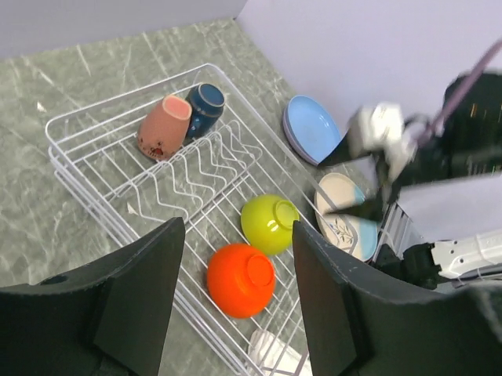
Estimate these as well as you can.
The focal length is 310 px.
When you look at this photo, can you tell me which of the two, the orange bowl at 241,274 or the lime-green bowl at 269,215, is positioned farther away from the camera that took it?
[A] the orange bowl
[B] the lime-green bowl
B
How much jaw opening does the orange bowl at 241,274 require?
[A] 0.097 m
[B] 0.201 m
A
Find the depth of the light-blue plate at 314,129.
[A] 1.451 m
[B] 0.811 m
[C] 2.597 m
B
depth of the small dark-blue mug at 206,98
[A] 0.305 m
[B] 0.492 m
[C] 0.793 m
B
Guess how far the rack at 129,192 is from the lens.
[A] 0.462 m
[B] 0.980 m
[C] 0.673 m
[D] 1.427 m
A
